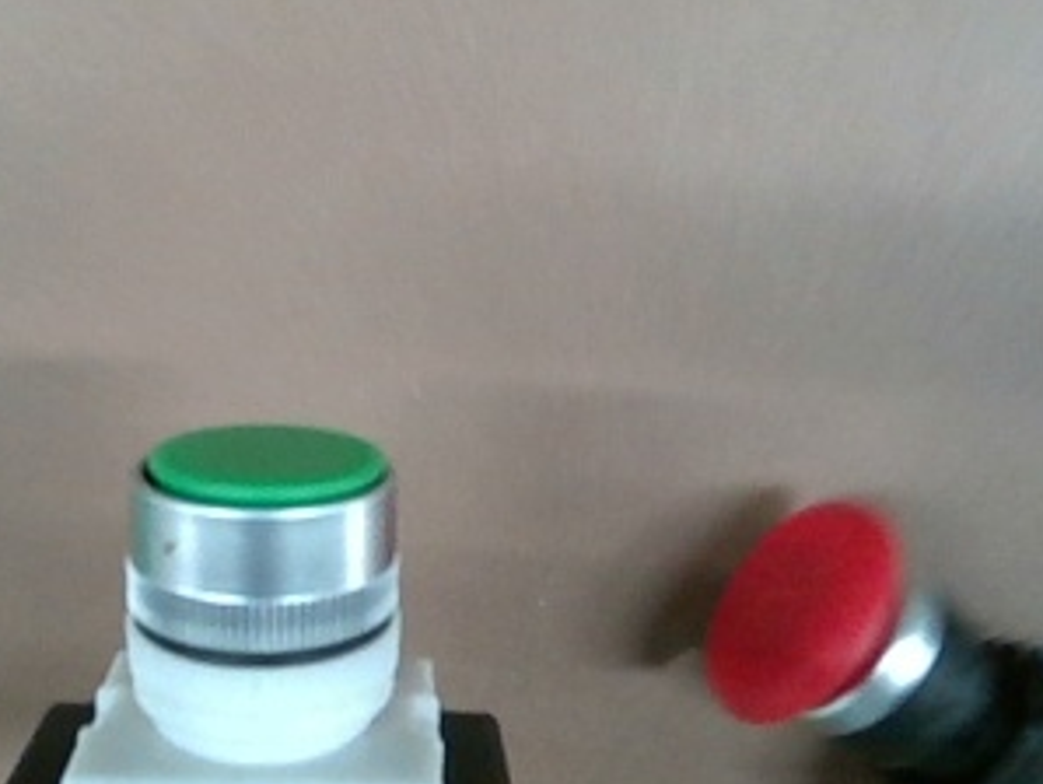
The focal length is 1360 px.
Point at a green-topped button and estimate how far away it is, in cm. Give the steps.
Position in the image: (222, 463)
Opposite edges: (148, 465), (386, 465)
Size in pixels = 386 − 148 = 238 px
Actual size ≈ 2.4 cm
Depth = focal length × actual size ÷ size in pixels = 1360 × 2.4 ÷ 238 = 13.7 cm
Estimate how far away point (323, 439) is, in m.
0.15
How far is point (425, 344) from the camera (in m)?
0.23
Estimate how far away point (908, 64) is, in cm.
22.1
